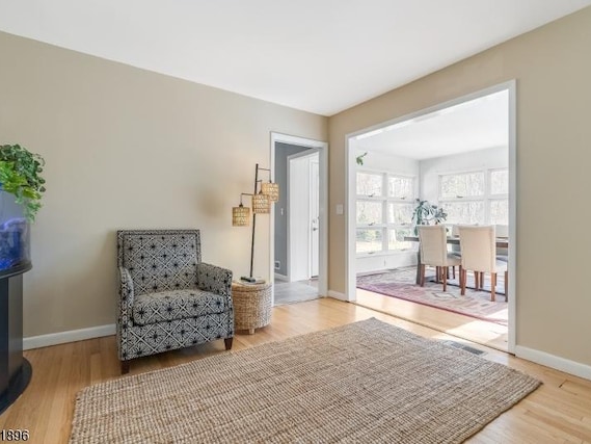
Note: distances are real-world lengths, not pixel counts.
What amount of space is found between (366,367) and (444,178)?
5615 mm

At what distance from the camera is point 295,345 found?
2533 millimetres

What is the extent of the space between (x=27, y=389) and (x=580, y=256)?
11.4 ft

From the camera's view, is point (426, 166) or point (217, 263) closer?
point (217, 263)

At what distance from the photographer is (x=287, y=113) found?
385 cm

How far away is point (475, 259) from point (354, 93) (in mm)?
2638

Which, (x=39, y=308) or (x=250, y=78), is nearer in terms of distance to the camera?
(x=39, y=308)

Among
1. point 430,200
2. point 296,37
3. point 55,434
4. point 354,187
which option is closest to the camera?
point 55,434

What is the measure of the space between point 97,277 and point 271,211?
1741 mm

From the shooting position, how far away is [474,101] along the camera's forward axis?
8.57ft

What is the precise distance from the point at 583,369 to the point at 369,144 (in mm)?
4446

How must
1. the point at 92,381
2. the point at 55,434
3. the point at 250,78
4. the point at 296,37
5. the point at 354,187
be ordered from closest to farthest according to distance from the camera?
the point at 55,434, the point at 92,381, the point at 296,37, the point at 250,78, the point at 354,187

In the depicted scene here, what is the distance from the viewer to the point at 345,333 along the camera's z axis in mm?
2794

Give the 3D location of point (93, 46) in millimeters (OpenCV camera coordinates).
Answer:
(-1588, -1387, 2593)

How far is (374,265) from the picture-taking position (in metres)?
6.22

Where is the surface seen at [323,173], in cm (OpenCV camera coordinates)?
(37, -64, 419)

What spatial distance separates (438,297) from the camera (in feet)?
13.4

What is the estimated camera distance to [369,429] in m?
1.50

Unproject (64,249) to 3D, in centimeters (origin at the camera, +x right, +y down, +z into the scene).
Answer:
(-184, 22, 263)

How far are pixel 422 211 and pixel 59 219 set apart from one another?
6.14 m

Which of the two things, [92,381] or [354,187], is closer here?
[92,381]

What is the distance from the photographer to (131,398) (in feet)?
5.86

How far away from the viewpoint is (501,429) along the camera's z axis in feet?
4.94
